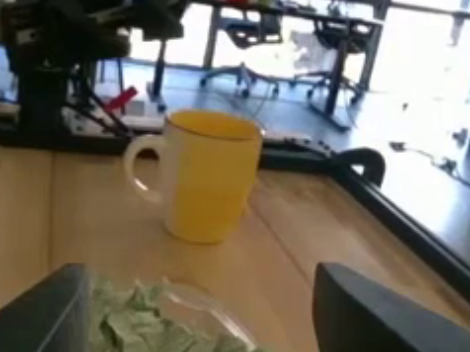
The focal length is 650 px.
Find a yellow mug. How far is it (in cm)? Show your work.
Location: (206, 149)
Edges: (173, 233), (203, 112)
Apparent size = √((203 − 173)² + (233 − 112)²) = 125 px
True size ≈ 11.0 cm
Depth = focal length × true size / apparent size = 650 × 11.0 / 125 = 57.2 cm
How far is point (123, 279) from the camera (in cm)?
48.9
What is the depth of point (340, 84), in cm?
490.7
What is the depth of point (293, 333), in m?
0.454
